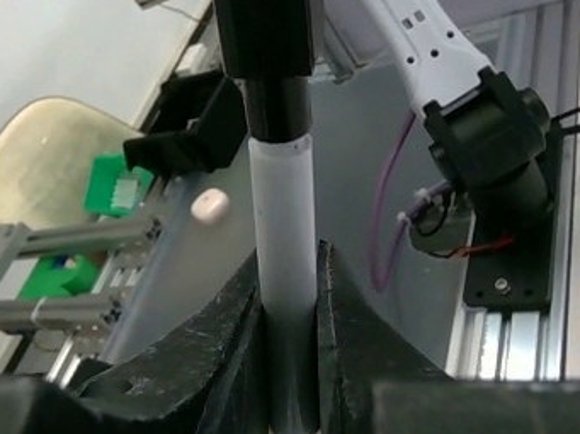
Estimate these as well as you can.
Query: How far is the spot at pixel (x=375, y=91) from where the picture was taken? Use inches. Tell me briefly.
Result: The camera is 31.9 inches from the spot at pixel (x=375, y=91).
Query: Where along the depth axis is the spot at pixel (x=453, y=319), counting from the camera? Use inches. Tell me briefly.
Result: Roughly 21.9 inches from the viewpoint.
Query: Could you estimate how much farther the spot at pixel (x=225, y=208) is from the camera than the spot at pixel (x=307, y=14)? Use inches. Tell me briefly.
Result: 28.8 inches.
